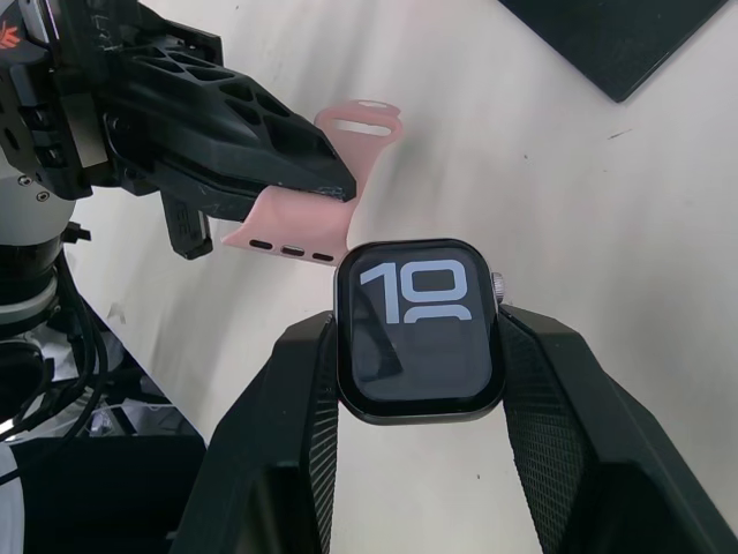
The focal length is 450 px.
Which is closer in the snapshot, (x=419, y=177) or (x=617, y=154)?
(x=617, y=154)

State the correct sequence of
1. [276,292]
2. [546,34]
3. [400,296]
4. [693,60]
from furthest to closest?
1. [276,292]
2. [546,34]
3. [693,60]
4. [400,296]

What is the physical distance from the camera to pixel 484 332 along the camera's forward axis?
0.300 feet

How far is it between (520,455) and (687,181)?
0.320 ft

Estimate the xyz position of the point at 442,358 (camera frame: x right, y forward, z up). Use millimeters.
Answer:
(15, 90, -16)

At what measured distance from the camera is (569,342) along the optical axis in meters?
0.075

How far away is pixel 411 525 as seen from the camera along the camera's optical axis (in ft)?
0.545

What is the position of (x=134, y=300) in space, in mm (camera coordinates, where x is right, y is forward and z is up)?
(-191, 370, -20)

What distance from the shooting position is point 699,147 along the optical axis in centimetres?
12.8

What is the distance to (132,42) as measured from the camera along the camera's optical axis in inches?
5.02

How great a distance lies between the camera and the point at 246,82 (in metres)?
0.116

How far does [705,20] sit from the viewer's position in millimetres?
130

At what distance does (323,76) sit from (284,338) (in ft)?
0.664

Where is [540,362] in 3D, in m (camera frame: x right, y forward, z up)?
(0.028, 0.073, -0.014)

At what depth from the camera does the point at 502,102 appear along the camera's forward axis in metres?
0.172

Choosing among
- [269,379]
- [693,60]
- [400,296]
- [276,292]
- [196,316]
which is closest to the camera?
[269,379]

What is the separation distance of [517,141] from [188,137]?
11.4cm

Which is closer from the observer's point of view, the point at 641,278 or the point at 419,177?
the point at 641,278

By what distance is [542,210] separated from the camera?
0.509ft

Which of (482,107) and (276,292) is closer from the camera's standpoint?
(482,107)

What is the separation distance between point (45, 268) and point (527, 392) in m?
0.259

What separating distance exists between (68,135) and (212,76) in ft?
0.147

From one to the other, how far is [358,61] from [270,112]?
0.449ft
